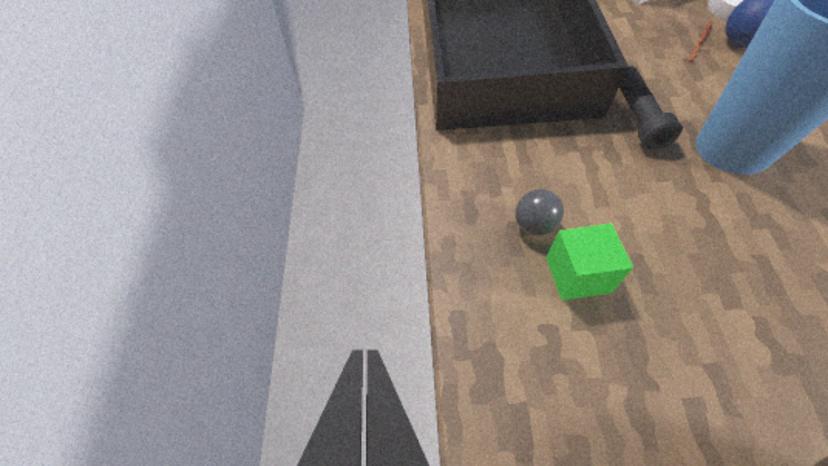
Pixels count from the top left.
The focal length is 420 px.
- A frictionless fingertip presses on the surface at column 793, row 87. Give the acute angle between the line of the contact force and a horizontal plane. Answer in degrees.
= 6
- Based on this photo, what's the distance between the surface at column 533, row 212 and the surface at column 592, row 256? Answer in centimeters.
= 4.5
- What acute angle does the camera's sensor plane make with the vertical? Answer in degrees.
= 55
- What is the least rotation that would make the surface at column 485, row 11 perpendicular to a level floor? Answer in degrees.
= 90
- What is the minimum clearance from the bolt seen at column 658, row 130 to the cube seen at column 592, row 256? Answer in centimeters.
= 9.8
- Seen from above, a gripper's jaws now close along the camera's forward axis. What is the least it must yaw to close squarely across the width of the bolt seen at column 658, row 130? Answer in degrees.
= 83
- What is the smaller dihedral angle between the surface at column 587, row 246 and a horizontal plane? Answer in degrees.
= 0
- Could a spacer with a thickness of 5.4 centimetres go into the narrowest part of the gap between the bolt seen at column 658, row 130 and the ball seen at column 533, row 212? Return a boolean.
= true
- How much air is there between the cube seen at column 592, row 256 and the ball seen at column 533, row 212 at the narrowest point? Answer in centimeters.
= 1.1
